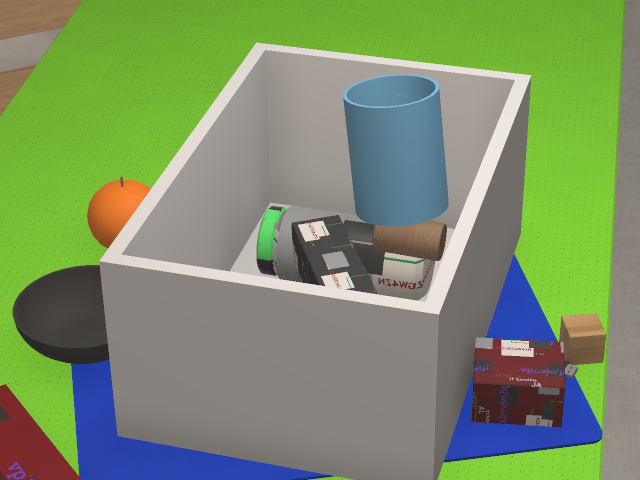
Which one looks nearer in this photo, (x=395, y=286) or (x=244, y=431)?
(x=244, y=431)

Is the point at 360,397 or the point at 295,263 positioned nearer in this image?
the point at 360,397

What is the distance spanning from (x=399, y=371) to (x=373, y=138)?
237mm

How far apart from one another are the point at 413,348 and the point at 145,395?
0.232 metres

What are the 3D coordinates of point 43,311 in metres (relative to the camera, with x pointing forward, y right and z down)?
(1.415, -0.243, 0.063)

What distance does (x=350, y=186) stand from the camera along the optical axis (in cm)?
154.9

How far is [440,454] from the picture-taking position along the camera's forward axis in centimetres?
124.3

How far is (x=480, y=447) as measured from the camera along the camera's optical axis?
4.195ft

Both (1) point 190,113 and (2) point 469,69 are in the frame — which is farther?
(1) point 190,113

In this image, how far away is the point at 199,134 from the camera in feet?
4.469

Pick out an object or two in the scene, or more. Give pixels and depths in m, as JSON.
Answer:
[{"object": "block", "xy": [582, 338], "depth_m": 1.351}, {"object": "mug", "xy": [396, 149], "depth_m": 1.330}]

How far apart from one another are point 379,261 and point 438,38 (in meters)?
0.562

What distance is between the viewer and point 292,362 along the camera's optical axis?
1203 mm

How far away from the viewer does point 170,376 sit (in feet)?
4.084

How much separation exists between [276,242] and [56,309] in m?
0.204

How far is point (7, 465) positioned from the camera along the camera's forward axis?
1.214 metres

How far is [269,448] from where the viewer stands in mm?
1256

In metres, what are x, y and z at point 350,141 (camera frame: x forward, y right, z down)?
(1.356, 0.026, -0.083)
